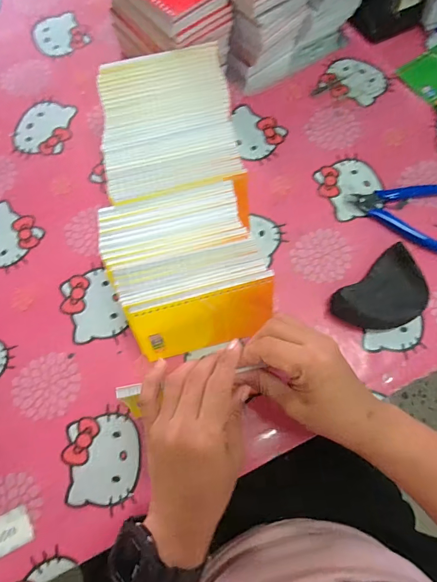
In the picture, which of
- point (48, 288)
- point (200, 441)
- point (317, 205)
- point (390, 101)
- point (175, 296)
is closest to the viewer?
point (200, 441)

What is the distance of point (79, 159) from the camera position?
1.507 ft

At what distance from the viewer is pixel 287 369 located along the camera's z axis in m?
0.268

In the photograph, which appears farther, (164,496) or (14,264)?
(14,264)

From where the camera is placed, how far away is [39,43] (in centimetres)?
51.8

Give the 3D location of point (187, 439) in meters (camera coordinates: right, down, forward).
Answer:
(-0.021, 0.100, 0.250)

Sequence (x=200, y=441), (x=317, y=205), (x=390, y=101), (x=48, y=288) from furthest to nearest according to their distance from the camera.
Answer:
1. (x=390, y=101)
2. (x=317, y=205)
3. (x=48, y=288)
4. (x=200, y=441)

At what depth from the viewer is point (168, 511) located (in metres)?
0.261

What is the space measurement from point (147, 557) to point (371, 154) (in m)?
0.471

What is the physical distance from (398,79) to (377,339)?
353mm

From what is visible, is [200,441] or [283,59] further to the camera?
[283,59]

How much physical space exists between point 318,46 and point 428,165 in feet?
0.739

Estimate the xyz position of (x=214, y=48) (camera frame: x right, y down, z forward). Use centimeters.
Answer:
(-0.5, -26.4, 41.1)

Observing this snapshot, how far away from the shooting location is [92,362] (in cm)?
37.8

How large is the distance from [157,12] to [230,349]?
0.367 m

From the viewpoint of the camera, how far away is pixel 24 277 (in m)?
0.407

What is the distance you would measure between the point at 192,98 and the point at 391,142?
253 mm

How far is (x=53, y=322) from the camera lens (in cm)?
39.0

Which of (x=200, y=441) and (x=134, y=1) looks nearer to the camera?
(x=200, y=441)

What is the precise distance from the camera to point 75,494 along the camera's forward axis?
1.107ft

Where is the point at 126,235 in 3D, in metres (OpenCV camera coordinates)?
(-0.085, -0.051, 0.343)

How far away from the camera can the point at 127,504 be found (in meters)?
0.338

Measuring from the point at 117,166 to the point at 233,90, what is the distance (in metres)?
0.230
